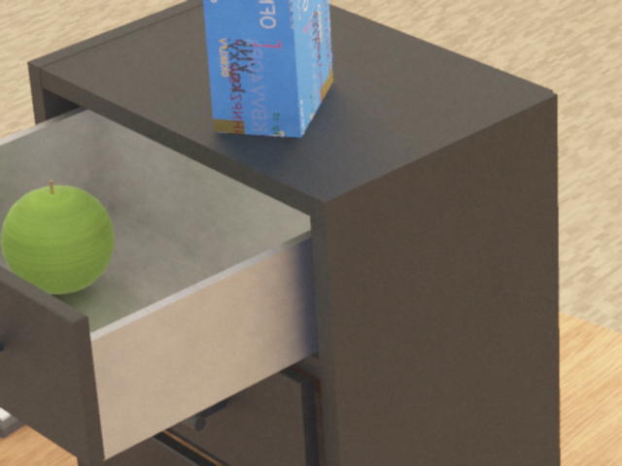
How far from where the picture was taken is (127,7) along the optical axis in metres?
5.299

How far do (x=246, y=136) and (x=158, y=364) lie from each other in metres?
0.196

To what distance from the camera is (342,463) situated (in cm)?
164.8

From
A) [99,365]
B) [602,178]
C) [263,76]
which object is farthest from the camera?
[602,178]

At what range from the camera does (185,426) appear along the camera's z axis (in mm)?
1768

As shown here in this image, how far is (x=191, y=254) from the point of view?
1756mm

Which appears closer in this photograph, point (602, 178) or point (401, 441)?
point (401, 441)

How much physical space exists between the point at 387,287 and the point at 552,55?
3377mm

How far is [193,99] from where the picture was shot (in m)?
1.701

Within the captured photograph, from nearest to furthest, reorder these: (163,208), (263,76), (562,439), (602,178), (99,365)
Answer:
(99,365), (263,76), (163,208), (562,439), (602,178)

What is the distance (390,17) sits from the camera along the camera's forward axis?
5.163 m

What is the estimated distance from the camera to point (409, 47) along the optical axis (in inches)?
69.30

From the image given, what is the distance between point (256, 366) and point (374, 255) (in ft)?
0.359

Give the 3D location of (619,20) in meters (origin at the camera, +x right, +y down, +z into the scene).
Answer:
(0.662, -0.456, 5.079)

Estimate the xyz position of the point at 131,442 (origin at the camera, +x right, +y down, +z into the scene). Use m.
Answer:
(-0.117, 0.136, 1.539)

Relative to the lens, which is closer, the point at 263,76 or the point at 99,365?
the point at 99,365

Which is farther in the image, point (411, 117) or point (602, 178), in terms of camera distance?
point (602, 178)

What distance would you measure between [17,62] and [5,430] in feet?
9.377

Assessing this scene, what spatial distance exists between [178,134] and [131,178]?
144 mm

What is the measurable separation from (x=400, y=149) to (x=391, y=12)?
3.607 meters

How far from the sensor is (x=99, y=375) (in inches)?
59.05

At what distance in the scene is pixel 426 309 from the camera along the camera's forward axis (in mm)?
1654

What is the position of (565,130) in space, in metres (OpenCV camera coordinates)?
(0.497, -0.200, 4.628)
